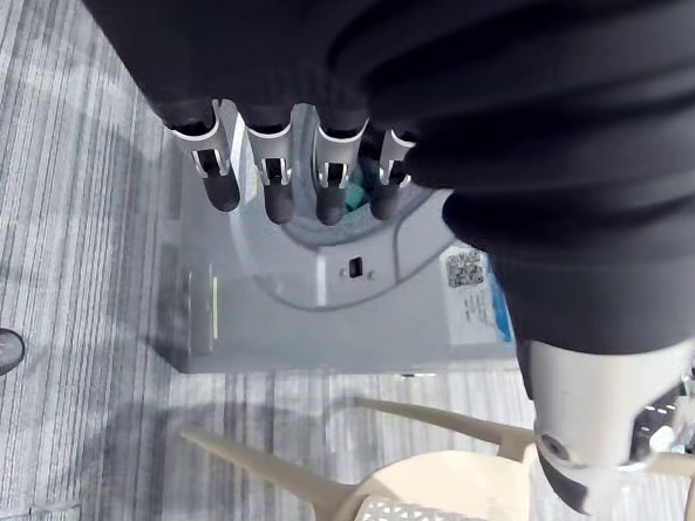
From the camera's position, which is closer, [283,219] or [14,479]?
[283,219]

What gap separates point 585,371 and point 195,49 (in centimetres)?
10.0

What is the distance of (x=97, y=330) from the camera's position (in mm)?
543

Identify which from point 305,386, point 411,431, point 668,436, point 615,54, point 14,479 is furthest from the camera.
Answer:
point 411,431

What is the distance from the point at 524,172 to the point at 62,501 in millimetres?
687

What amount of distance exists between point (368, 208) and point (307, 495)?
0.267 metres

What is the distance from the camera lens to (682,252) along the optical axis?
5.0cm

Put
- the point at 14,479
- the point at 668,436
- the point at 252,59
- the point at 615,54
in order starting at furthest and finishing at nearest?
the point at 14,479 → the point at 668,436 → the point at 252,59 → the point at 615,54

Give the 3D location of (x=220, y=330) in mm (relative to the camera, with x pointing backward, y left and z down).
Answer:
(-513, 189, 105)

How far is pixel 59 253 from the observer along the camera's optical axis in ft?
1.754

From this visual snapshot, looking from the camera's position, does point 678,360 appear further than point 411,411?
No

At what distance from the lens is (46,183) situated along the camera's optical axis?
546 millimetres

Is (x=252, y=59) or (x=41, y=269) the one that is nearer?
(x=252, y=59)

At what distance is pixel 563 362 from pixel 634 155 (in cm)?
4.9

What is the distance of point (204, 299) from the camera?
58.3 cm

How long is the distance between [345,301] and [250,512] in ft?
1.779

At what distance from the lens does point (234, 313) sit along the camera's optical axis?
1.582 ft

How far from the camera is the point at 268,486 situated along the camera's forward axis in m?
0.646

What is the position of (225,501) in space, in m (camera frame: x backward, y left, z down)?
(-0.595, 0.212, 0.417)

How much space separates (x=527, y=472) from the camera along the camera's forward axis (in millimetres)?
408

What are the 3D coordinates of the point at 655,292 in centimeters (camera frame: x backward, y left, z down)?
(-5.5, -4.7, 0.5)

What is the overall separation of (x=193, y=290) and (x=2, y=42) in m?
0.498

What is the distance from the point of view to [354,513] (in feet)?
0.926
